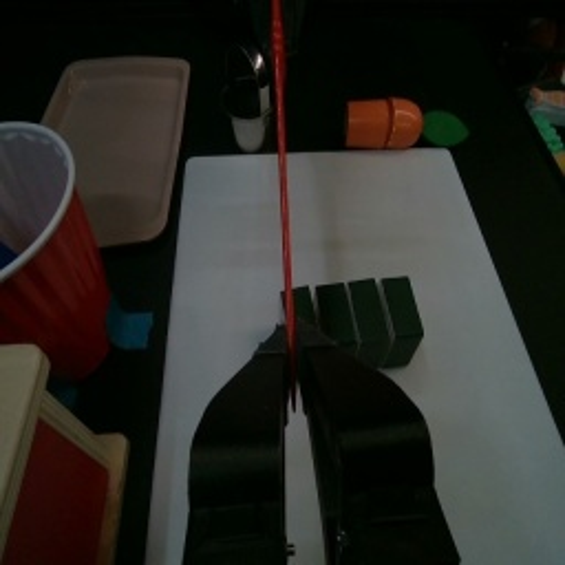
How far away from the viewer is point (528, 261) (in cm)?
27.6

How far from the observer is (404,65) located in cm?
39.6

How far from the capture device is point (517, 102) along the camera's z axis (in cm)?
36.7

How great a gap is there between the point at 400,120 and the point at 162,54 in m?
0.281

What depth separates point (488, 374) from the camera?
0.767 ft

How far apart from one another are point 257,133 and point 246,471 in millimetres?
283

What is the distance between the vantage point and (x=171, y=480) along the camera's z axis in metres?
0.203

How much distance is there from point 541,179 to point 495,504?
239 mm

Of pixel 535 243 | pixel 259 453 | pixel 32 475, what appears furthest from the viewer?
pixel 535 243

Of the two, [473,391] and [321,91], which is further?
[321,91]

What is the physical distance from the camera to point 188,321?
0.815ft

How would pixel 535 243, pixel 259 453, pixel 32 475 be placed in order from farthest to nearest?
pixel 535 243
pixel 32 475
pixel 259 453

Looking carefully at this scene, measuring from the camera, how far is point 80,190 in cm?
30.3

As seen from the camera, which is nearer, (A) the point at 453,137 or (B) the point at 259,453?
(B) the point at 259,453

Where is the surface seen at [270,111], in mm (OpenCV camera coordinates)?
(-12, -123, 316)

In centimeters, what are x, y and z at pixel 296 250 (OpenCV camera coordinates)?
(1.1, -2.3, 27.7)

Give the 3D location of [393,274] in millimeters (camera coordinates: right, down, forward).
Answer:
(88, -8, 268)

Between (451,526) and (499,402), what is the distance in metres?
0.073

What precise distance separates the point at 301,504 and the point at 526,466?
0.141 m

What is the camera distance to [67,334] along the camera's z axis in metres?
0.199

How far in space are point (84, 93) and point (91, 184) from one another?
11.3cm

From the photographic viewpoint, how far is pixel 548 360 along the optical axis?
239mm

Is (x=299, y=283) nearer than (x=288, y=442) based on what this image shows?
No
